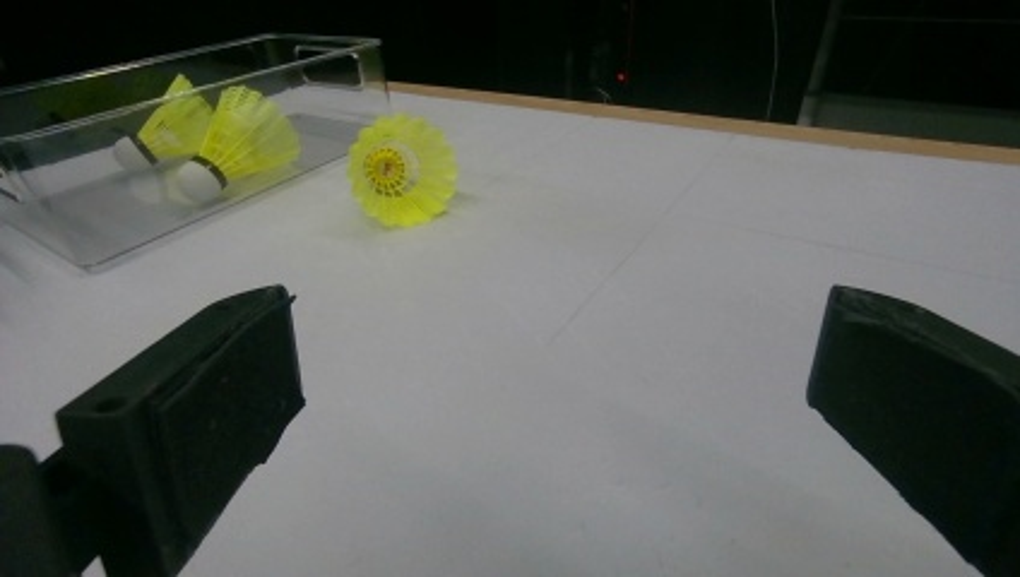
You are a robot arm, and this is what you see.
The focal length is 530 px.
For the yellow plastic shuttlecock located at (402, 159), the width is 61mm.
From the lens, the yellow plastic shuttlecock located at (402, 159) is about 314mm away.
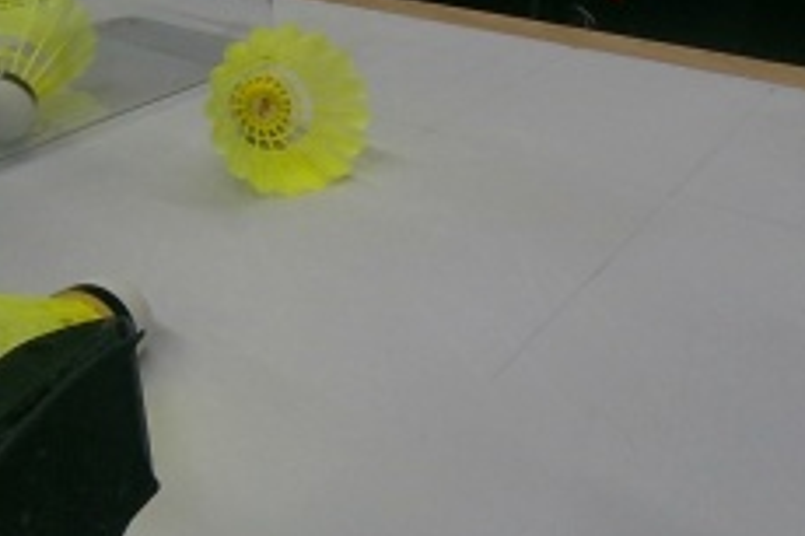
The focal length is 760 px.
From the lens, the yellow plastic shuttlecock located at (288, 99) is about 312mm away.
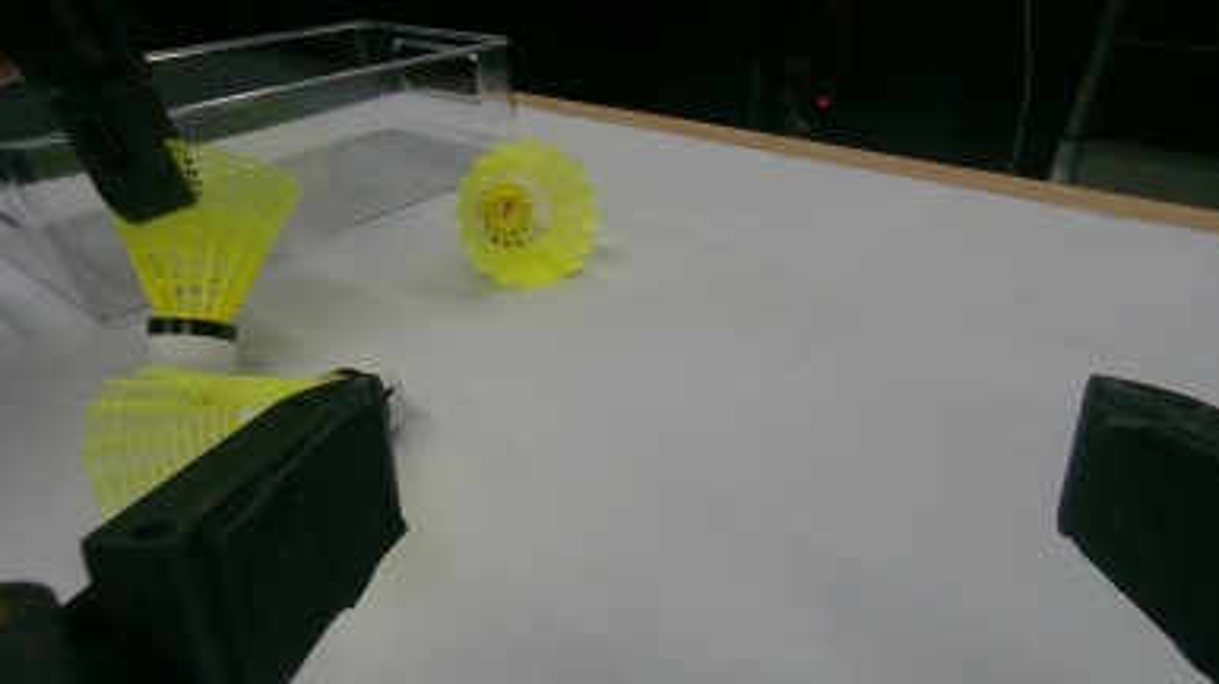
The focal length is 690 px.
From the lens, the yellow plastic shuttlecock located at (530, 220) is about 327mm away.
